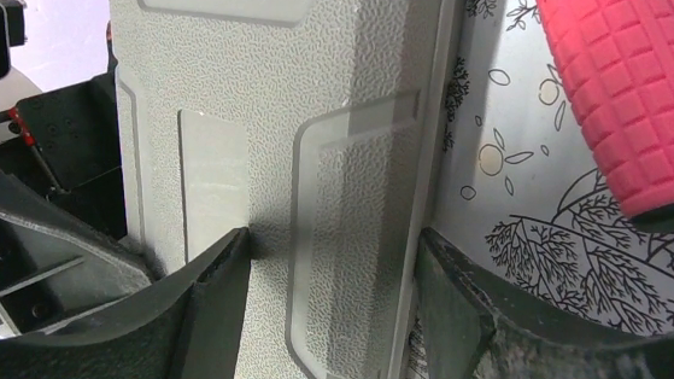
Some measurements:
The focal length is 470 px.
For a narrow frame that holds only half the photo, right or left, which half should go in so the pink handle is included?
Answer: right
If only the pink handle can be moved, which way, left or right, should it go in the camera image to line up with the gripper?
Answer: left
